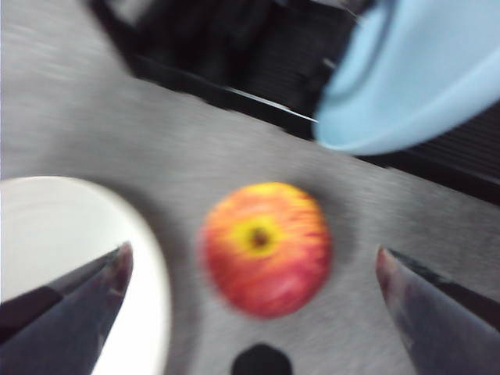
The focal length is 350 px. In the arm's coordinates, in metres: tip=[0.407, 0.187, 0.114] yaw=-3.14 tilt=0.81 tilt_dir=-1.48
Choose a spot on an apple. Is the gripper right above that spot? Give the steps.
Apple: pixel (266, 251)
Where the gripper would land: (261, 271)
Error right in the image ≈ 0.003 m
Error up in the image ≈ 0.010 m
Image right, in the arm's axes = (cos(yaw), sin(yaw)) = (cos(-3.14), sin(-3.14)) = (-1.000, -0.002)
Image up, in the arm's axes = (-sin(yaw), cos(yaw)) = (0.002, -1.000)
Move = error right · image right + error up · image up = 0.003 · (-1.000, -0.002) + 0.010 · (0.002, -1.000) = (-0.003, -0.010) m
Target = tip + move = (0.407, 0.187) + (-0.003, -0.010) = (0.404, 0.177) m
Distance to move = √((-0.003)² + (-0.010)²) = 0.010 m
Lined up (within 0.02 m)? 0.010 < 0.02, so yes
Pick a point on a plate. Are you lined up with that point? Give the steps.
Plate: pixel (61, 222)
Where the gripper would land: (261, 271)
Error right in the image ≈ -0.147 m
Error up in the image ≈ 0.048 m
Image right, in the arm's axes = (cos(yaw), sin(yaw)) = (cos(-3.14), sin(-3.14)) = (-1.000, -0.002)
Image up, in the arm's axes = (-sin(yaw), cos(yaw)) = (0.002, -1.000)
Move = error right · image right + error up · image up = -0.147 · (-1.000, -0.002) + 0.048 · (0.002, -1.000) = (0.147, -0.048) m
Target = tip + move = (0.407, 0.187) + (0.147, -0.048) = (0.554, 0.139) m
Distance to move = √(0.147² + (-0.048)²) = 0.155 m
Lined up (within 0.02 m)? 0.155 ≥ 0.02, so no
